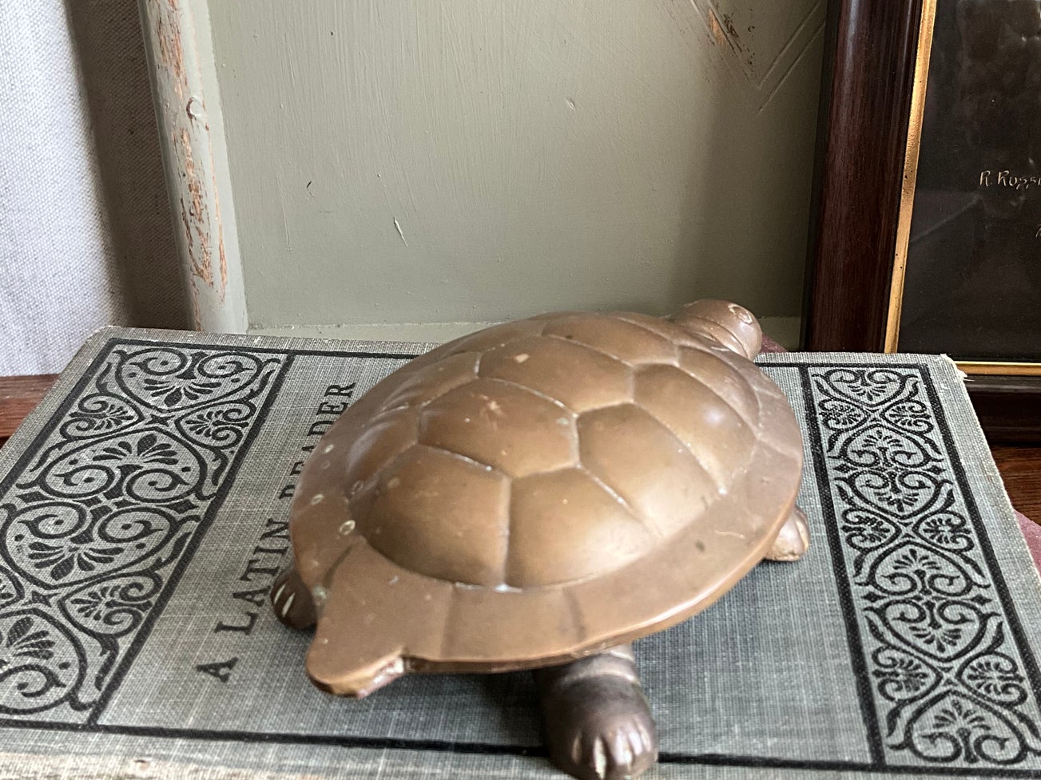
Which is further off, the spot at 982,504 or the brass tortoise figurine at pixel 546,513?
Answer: My answer is the spot at 982,504.
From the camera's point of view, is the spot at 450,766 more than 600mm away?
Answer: no
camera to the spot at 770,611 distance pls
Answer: I'd estimate 35.4cm.
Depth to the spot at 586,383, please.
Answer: Around 32.6cm.
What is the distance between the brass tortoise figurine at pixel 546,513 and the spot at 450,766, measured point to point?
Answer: Best guess: 5.0cm.
